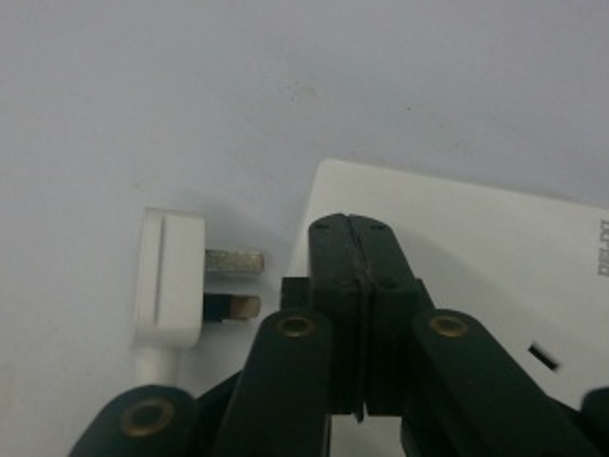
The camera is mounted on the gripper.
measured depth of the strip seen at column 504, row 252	12 cm.
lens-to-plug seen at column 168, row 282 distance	11 cm.
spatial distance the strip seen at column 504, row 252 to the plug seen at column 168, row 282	9 cm.
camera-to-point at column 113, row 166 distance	16 cm.
